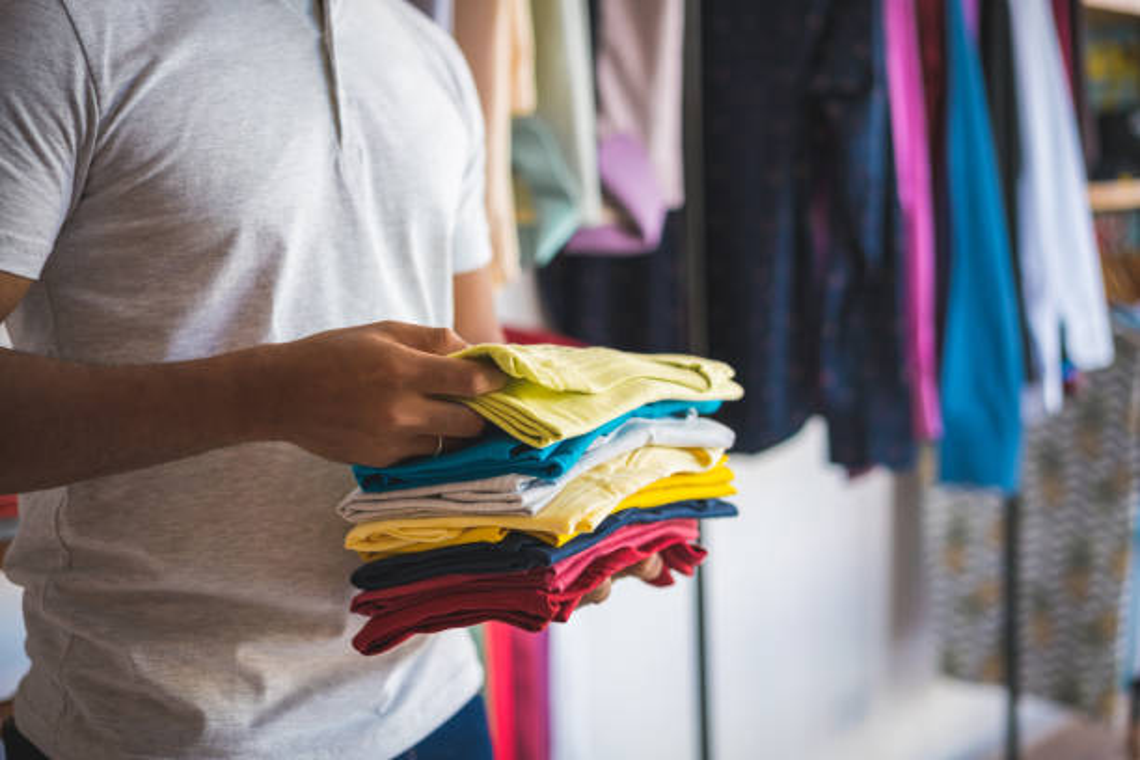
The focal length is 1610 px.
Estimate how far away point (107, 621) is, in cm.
112.2
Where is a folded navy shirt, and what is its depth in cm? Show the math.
Location: (520, 548)
Endpoints: (352, 582), (732, 507)
Size in pixels = √((732 − 352)² + (582 − 507)²) = 387 px
Real size ≈ 28.0 cm
Depth = focal length × real size / size in pixels = 1610 × 28.0 / 387 = 116.5 cm
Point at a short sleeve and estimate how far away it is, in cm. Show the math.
Location: (472, 181)
Endpoints: (457, 51), (472, 271)
Size in pixels = √((472 − 457)² + (271 − 51)²) = 221 px
Real size ≈ 18.4 cm
Depth = focal length × real size / size in pixels = 1610 × 18.4 / 221 = 134.0 cm
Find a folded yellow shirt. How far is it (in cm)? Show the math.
Location: (557, 513)
Endpoints: (345, 546), (721, 457)
Size in pixels = √((721 − 345)² + (546 − 457)²) = 386 px
Real size ≈ 27.8 cm
Depth = focal length × real size / size in pixels = 1610 × 27.8 / 386 = 116.0 cm
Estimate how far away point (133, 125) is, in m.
1.079
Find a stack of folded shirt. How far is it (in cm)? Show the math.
Location: (544, 494)
Endpoints: (354, 598), (738, 386)
Size in pixels = √((738 − 354)² + (598 − 386)²) = 439 px
Real size ≈ 31.5 cm
Depth = focal length × real size / size in pixels = 1610 × 31.5 / 439 = 115.5 cm
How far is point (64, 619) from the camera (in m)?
1.129
